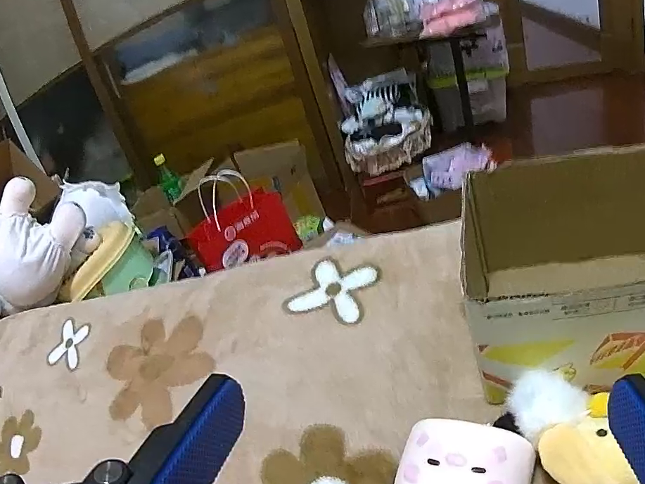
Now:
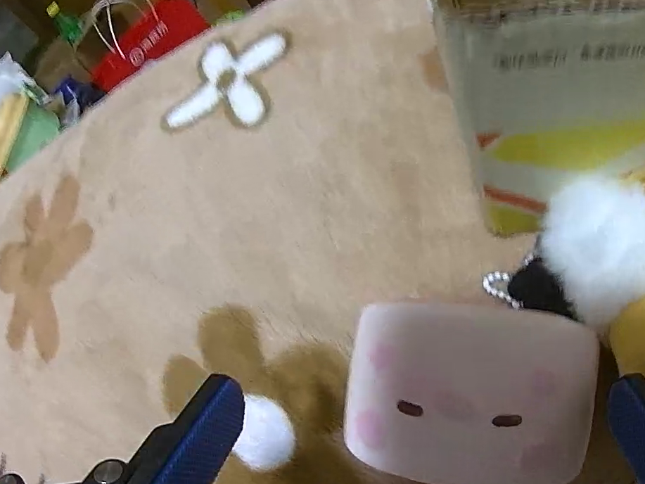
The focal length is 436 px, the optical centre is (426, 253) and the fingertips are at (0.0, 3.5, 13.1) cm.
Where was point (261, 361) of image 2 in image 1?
[342, 457]
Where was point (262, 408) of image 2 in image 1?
out of view
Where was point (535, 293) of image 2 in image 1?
[503, 424]
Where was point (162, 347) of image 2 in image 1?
[267, 441]
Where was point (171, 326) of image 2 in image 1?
[279, 430]
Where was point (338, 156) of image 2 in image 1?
[403, 351]
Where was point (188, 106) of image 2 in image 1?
[304, 299]
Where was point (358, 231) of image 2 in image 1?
[411, 393]
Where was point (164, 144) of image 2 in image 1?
[284, 320]
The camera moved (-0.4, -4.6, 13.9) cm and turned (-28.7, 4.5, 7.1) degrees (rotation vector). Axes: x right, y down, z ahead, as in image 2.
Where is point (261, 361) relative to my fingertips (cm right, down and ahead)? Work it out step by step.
Match in image 1: (342, 457)
Lens distortion: too large to triangulate
Estimated depth ≈ 17.6 cm
Right of the camera ≈ -7.2 cm
Down from the camera ≈ 4.7 cm
From the fingertips = (right, down, depth) - fingertips = (-7.2, 4.7, 17.6) - (0.0, 3.5, 13.1) = (-7.2, 1.2, 4.5) cm
Between the fingers? no
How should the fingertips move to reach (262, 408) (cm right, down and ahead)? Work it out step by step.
Match in image 1: out of view, so can't triangulate
Estimated depth ≈ 17.0 cm
Right of the camera ≈ -7.1 cm
Down from the camera ≈ 6.7 cm
From the fingertips = (right, down, depth) - fingertips = (-7.1, 6.7, 17.0) - (0.0, 3.5, 13.1) = (-7.1, 3.2, 3.9) cm
Between the fingers? no
